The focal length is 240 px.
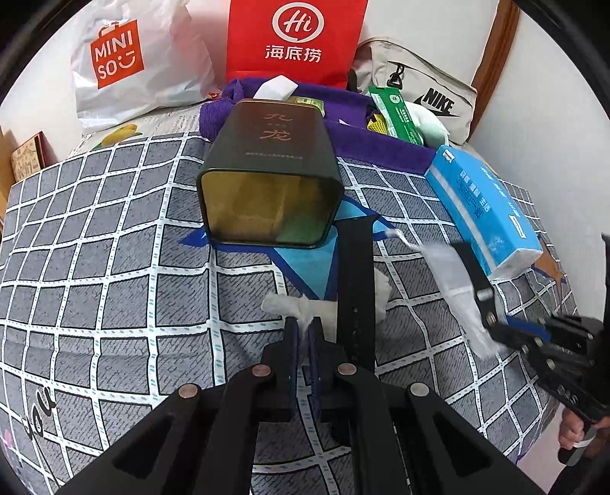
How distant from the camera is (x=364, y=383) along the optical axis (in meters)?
0.067

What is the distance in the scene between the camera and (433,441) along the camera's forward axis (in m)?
0.040

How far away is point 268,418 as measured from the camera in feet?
0.203

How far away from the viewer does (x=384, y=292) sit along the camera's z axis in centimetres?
14.1

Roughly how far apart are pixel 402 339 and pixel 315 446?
0.271 ft

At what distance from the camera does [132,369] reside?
0.093 metres

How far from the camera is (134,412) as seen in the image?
8.1 centimetres

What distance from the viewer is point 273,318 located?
12.9 cm

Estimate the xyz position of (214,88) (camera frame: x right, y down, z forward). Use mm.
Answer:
(-157, -320, 313)

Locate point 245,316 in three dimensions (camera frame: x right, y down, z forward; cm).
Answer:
(-3.1, 2.9, 12.7)

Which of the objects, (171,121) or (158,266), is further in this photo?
(171,121)

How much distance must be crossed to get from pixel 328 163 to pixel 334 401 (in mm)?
115

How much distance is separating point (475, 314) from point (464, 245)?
0.234ft

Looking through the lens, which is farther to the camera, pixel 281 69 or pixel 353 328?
pixel 281 69

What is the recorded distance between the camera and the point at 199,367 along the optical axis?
0.102 metres

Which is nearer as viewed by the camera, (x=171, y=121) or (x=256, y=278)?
(x=256, y=278)

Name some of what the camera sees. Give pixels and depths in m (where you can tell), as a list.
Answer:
- dark green tin [266, 182]: 0.114 m
- long black watch strap [354, 281]: 0.134 m
- blue tissue pack [484, 205]: 0.168 m
- red paper bag [293, 38]
- Miniso bag [126, 64]
- grey checked bedspread [114, 266]: 0.125 m

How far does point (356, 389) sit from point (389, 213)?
172 millimetres
